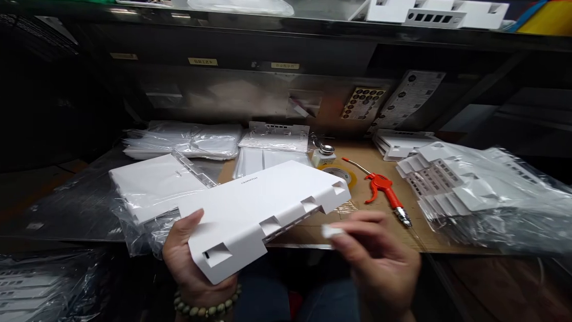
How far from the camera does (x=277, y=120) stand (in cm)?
65.8

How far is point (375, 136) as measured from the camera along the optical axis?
0.644 m

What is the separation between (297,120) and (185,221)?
0.592 m

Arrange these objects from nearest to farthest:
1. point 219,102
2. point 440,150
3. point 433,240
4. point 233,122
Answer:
point 433,240 < point 440,150 < point 233,122 < point 219,102

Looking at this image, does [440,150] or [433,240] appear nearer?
[433,240]

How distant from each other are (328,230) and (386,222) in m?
0.070

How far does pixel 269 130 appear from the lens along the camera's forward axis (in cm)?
59.8

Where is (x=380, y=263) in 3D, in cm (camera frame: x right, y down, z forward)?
(9.1, 13.0, 14.8)

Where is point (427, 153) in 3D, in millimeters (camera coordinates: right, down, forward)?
(359, -26, 410)

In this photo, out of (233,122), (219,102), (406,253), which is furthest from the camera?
(219,102)

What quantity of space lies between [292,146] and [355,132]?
0.302 metres

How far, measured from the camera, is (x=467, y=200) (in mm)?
300

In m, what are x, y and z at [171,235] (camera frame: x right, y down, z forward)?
(-0.118, 0.102, 0.160)

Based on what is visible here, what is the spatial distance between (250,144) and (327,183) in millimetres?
363

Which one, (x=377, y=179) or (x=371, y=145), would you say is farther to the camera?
(x=371, y=145)

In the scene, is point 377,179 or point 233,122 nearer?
point 377,179

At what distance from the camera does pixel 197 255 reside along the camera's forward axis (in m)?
0.148

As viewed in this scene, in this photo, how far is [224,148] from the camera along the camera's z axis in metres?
0.495

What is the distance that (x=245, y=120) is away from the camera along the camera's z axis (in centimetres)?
62.8

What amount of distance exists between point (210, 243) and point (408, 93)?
66.0cm

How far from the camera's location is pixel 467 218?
29.6 centimetres

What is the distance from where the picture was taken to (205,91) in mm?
731

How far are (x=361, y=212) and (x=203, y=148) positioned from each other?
18.81 inches
